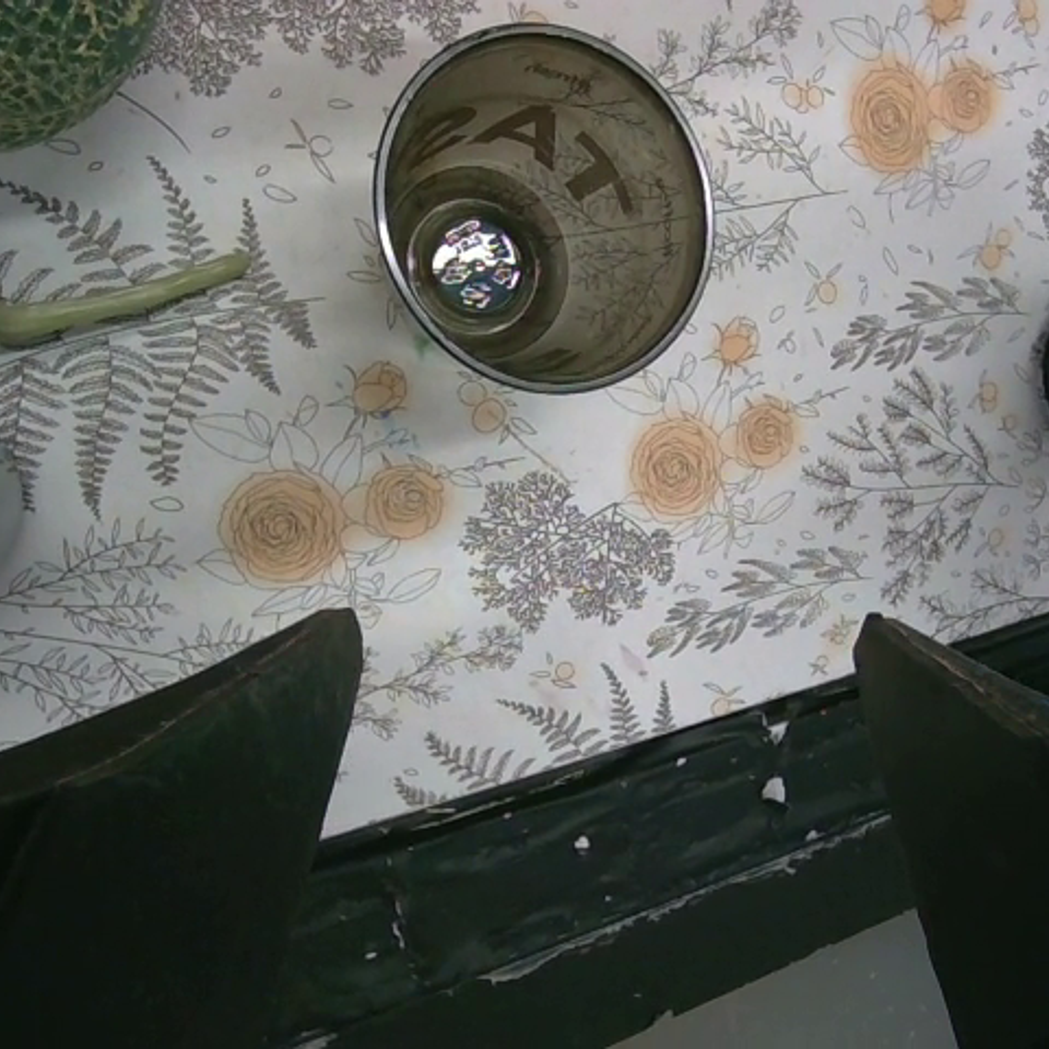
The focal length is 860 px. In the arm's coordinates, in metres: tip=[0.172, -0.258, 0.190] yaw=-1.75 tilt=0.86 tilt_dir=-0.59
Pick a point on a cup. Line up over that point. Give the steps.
Cup: at (543, 186)
Going straight down, the gripper lands at: (412, 532)
Offset right in the image: about 0.041 m
Offset up in the image: about 0.118 m
Image right, in the arm's axes = (cos(yaw), sin(yaw)) = (cos(-1.75), sin(-1.75)) = (-0.178, -0.984)
Image up, in the arm's axes = (-sin(yaw), cos(yaw)) = (0.984, -0.178)
Move = offset right * image right + offset up * image up = 0.041 * (-0.178, -0.984) + 0.118 * (0.984, -0.178) = (0.109, -0.061) m
Target = tip + move = (0.172, -0.258) + (0.109, -0.061) = (0.281, -0.319) m
Distance to move = sqrt(0.109^2 + (-0.061)^2) = 0.125 m
Already lined up (within 0.02 m)? 0.125 >= 0.02, so no
